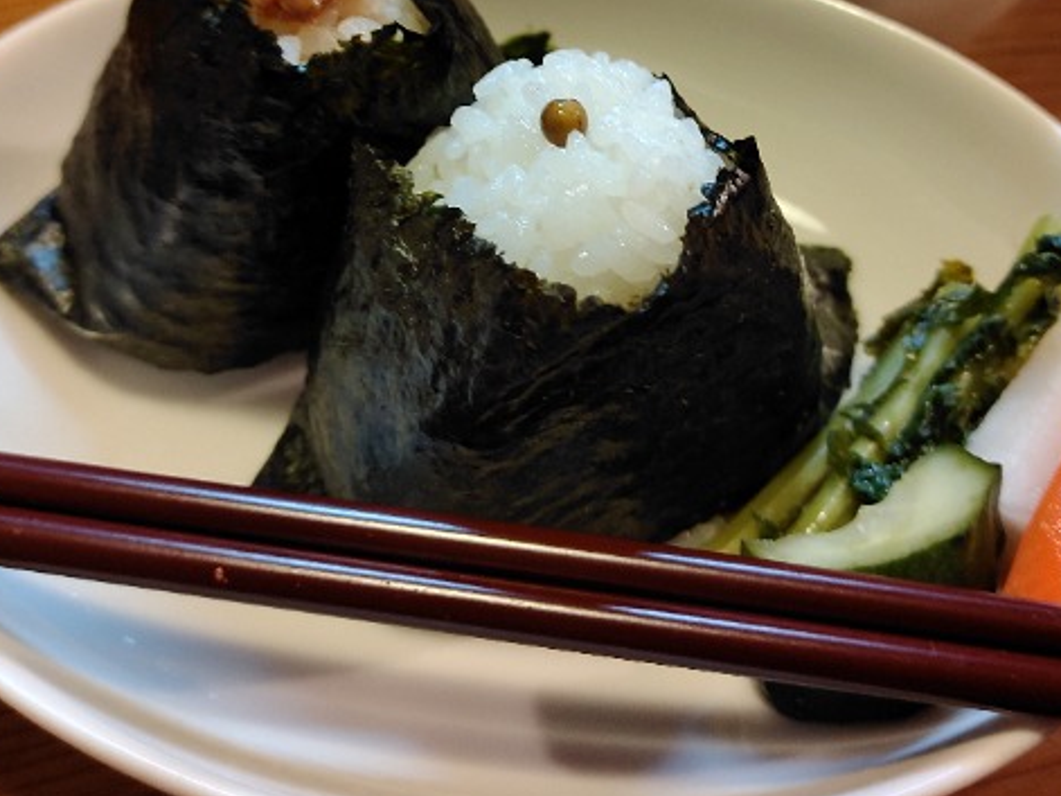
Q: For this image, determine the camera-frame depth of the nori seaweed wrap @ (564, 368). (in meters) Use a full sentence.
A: Looking through the camera, the nori seaweed wrap @ (564, 368) is about 0.227 m away.
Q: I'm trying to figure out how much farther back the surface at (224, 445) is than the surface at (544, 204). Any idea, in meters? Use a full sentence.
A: Taking the surface at (544, 204) as the reference, the surface at (224, 445) is farther away by 0.036 m.
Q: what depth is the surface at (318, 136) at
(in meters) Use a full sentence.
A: Along the camera's viewing axis, the surface at (318, 136) is 0.249 m out.
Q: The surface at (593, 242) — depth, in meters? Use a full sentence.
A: From the lens, the surface at (593, 242) is about 0.225 m away.
